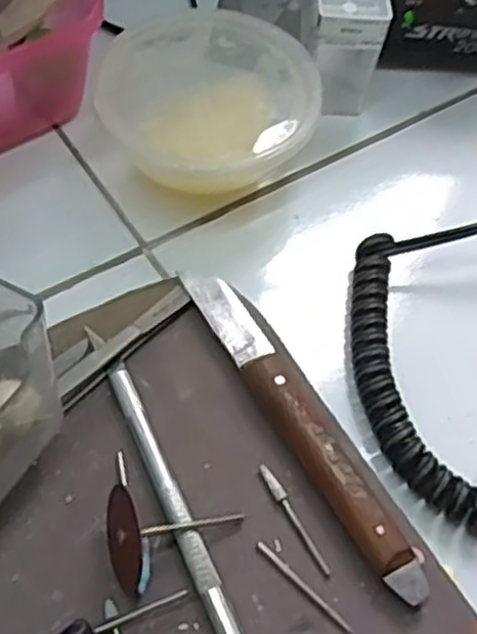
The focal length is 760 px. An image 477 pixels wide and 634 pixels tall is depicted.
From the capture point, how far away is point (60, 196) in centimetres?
35.3

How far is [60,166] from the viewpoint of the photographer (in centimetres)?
35.8

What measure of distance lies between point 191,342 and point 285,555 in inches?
3.59

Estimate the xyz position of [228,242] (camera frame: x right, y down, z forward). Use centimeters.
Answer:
(-0.5, -3.4, 34.7)

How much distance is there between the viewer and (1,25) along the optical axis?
1.037ft

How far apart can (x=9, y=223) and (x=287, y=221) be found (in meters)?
0.129

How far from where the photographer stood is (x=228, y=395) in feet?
0.991

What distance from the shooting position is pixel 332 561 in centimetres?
27.3

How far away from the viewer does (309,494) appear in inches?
11.14

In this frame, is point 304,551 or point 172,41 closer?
point 304,551

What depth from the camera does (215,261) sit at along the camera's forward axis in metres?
0.341

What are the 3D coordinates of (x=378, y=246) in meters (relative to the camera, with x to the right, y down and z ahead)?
(0.062, -0.032, 0.340)

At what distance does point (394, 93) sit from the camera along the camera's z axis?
0.406 metres

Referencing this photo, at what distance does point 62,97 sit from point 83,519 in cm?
20.2

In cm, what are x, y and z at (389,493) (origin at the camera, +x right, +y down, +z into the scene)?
(5.6, 6.6, 28.9)

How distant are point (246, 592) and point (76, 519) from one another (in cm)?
6.5

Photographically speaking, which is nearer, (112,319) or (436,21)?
(112,319)

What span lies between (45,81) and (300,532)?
232 millimetres

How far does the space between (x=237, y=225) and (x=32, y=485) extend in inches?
5.87

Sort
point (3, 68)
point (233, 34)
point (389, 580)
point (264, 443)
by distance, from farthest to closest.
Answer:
point (233, 34)
point (3, 68)
point (264, 443)
point (389, 580)

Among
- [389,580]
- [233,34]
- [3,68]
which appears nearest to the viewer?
[389,580]

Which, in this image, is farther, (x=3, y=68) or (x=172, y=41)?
(x=172, y=41)

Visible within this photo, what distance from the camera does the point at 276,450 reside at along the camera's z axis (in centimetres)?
29.1
